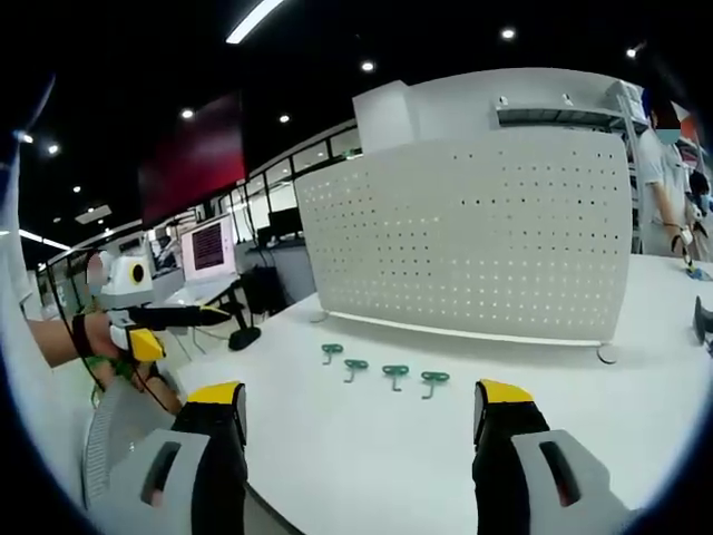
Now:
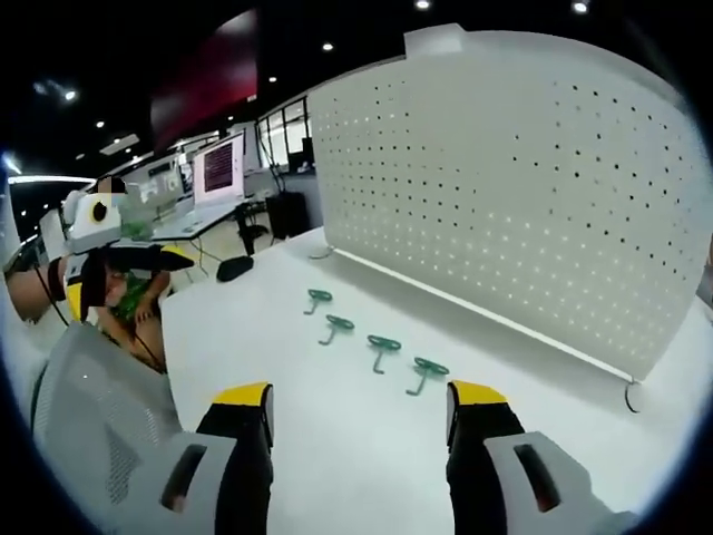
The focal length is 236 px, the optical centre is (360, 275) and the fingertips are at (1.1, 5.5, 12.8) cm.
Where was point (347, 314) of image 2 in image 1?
[360, 357]
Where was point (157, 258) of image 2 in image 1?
[196, 316]
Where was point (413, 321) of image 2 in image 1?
[413, 352]
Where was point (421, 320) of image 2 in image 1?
[419, 350]
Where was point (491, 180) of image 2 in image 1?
[451, 234]
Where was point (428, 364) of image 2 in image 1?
[433, 375]
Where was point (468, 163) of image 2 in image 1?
[434, 225]
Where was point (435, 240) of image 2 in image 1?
[415, 289]
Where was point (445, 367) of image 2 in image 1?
[445, 373]
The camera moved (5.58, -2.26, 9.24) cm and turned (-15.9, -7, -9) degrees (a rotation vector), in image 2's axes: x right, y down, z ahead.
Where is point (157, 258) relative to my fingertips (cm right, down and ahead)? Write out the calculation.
In image 1: (196, 316)
Lens distortion: too large to triangulate
Depth ≈ 19.6 cm
Right of the camera ≈ -23.3 cm
Down from the camera ≈ -2.0 cm
From the fingertips = (right, down, depth) − fingertips = (-23.3, -2.0, 19.6) − (1.1, 5.5, 12.8) = (-24.4, -7.5, 6.8) cm
Would closing now pinch that exact spot? no
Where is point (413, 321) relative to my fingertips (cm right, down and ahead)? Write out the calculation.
In image 1: (413, 352)
Lens distortion: too large to triangulate
Depth ≈ 33.0 cm
Right of the camera ≈ 7.8 cm
Down from the camera ≈ 6.6 cm
From the fingertips = (right, down, depth) − fingertips = (7.8, 6.6, 33.0) − (1.1, 5.5, 12.8) = (6.7, 1.1, 20.2) cm
Would closing now pinch that exact spot? no
